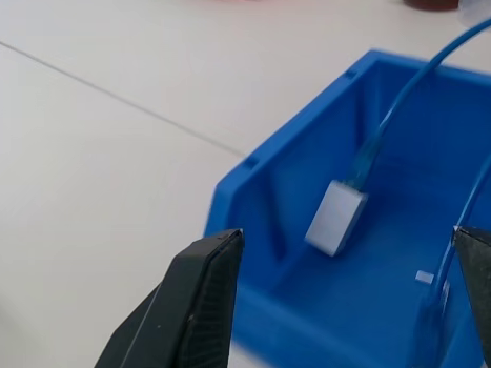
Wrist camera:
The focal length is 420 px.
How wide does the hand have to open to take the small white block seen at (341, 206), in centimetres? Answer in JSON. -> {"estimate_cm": 2.1}
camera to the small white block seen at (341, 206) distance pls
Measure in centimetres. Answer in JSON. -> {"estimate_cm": 22.6}
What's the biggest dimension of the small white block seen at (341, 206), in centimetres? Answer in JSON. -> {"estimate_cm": 3.8}
